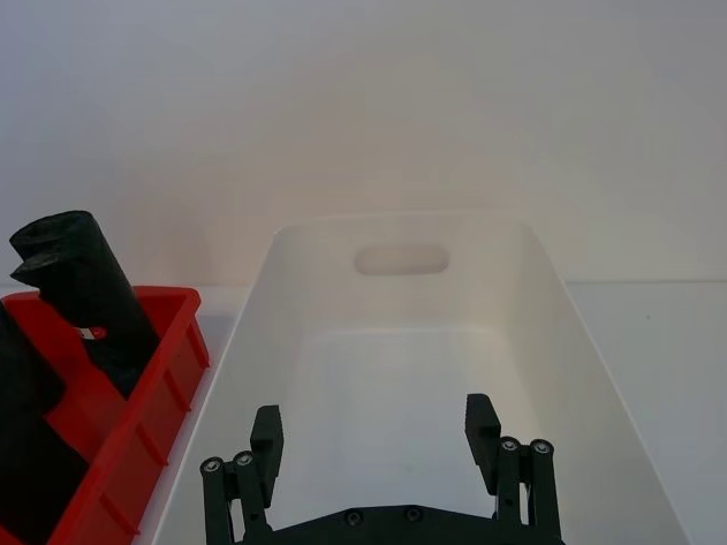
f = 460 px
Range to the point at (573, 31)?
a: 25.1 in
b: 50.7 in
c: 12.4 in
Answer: c
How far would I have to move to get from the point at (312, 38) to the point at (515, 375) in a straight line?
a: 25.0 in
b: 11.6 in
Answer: b
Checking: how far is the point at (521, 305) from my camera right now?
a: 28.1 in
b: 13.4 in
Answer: b
